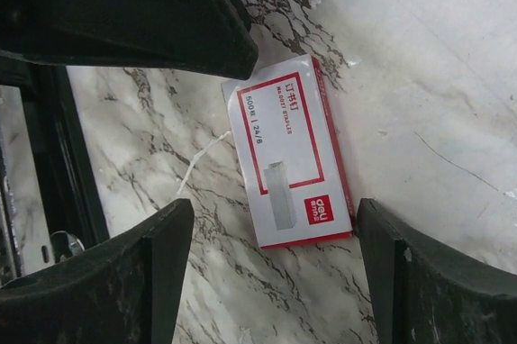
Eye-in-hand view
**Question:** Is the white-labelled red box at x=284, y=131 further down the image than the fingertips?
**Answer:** no

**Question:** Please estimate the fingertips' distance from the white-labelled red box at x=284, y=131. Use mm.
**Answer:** 30 mm

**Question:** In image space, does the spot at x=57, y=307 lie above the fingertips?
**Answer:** no

